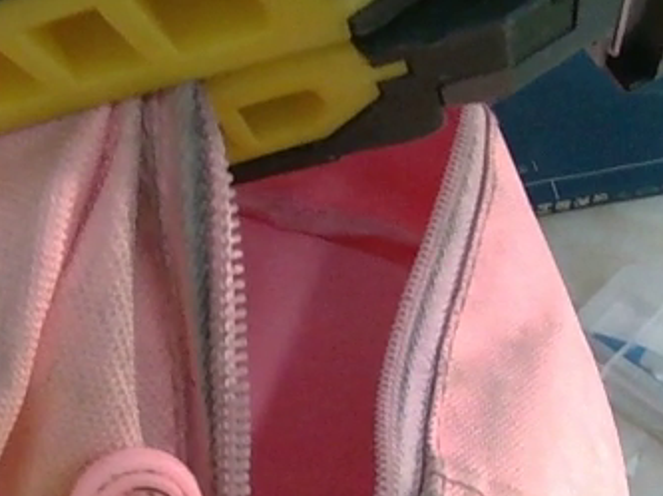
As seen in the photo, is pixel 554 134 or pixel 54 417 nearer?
pixel 54 417

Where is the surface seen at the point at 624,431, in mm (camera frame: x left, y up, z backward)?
(-91, -57, -245)

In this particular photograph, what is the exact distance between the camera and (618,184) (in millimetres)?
303

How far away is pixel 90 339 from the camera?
0.080m

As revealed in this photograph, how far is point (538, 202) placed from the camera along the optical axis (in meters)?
0.303

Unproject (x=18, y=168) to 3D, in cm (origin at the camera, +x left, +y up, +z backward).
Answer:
(3.3, 0.9, -8.2)

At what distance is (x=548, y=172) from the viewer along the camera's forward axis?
0.310 metres

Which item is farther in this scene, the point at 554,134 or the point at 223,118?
the point at 554,134

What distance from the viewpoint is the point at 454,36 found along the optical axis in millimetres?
76

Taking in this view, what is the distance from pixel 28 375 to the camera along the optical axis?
78mm

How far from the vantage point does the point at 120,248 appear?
8.1 cm

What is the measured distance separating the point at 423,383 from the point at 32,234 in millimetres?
51

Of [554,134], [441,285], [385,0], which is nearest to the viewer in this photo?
[385,0]

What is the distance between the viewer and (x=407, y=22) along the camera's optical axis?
0.075 m

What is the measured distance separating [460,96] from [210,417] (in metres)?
0.044

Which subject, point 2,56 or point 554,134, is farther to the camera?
point 554,134

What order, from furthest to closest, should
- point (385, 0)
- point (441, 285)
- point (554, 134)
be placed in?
point (554, 134), point (441, 285), point (385, 0)

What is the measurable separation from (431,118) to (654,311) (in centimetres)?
20.5

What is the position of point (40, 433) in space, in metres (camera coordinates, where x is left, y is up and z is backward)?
(0.030, -0.019, -0.079)

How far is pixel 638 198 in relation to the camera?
11.82 inches

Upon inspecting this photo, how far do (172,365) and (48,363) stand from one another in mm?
13
